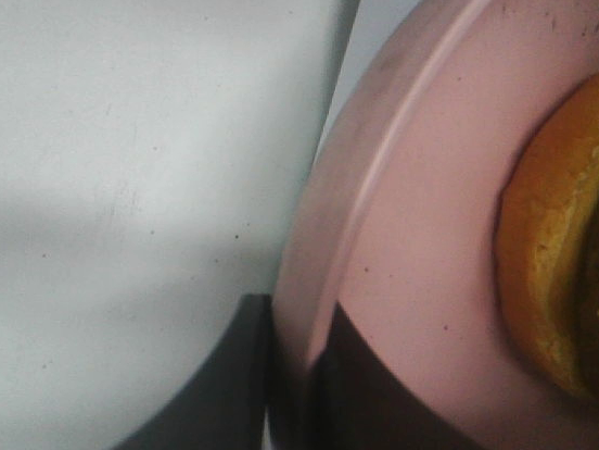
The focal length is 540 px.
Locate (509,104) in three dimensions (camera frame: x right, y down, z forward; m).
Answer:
(0.054, -0.031, 0.140)

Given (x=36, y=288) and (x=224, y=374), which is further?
(x=36, y=288)

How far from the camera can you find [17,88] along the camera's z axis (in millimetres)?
150

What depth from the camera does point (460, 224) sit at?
0.15 metres

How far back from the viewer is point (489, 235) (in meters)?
0.15

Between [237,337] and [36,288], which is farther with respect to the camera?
[36,288]

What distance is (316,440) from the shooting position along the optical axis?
0.296ft

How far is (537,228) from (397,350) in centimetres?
4.7

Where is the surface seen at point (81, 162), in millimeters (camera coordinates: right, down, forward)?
(-66, -19, 164)

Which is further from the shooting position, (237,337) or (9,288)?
(9,288)

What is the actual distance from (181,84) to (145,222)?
47 millimetres

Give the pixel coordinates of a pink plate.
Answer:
(415, 225)

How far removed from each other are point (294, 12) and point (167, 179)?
2.97 inches

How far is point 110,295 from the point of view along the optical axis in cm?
17.8

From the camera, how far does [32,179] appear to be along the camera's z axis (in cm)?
15.7

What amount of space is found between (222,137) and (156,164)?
0.03 metres

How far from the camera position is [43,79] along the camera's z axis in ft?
0.50

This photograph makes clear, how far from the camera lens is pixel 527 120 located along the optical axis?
0.14 m
